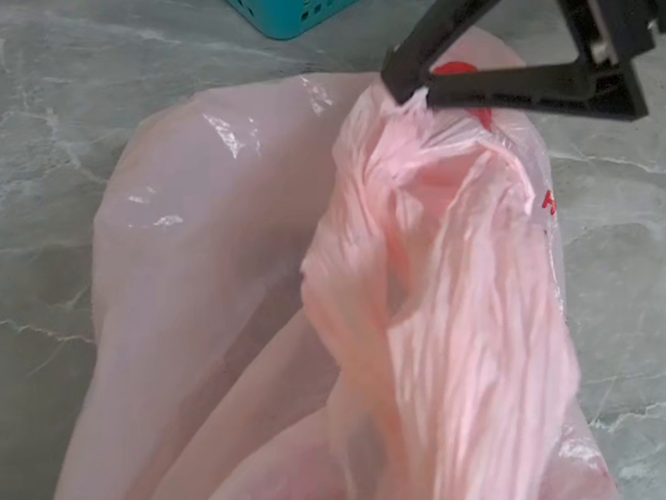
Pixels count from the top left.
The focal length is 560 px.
Say which is nearer to the lens: point (x=49, y=164) or point (x=578, y=38).

point (x=578, y=38)

Distance of point (x=622, y=42) from the lens? (in metres) Number only.

0.132

How far off is point (x=195, y=33) from whoever took this picture? (in metres) Number only.

0.378

So how far away from us is point (x=617, y=39) in this picture? (in metres) Number only.

0.131

